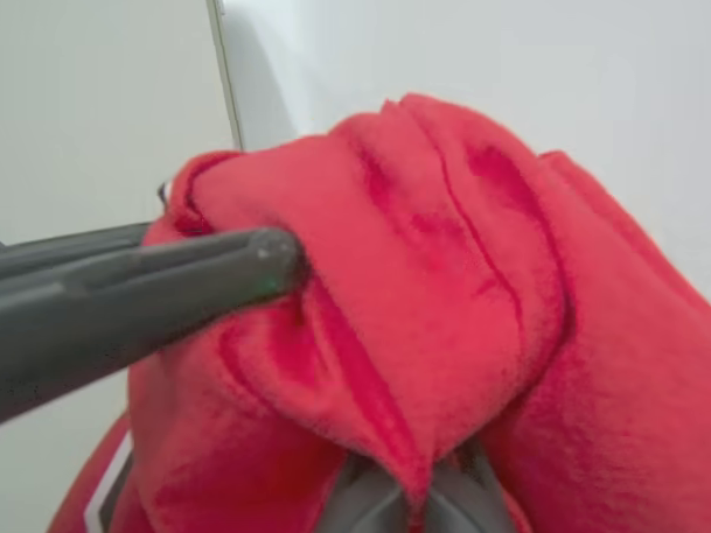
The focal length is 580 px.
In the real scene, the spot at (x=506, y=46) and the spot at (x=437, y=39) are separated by 11 cm, point to point.
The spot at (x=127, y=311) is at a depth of 8 cm.
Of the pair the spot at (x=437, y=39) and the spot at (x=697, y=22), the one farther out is the spot at (x=437, y=39).
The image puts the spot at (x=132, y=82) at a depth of 72 cm.
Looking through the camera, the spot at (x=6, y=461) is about 67 cm away.
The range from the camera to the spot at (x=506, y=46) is 66 cm.
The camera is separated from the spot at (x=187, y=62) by 76 cm.
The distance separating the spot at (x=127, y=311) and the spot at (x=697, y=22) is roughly 58 cm.
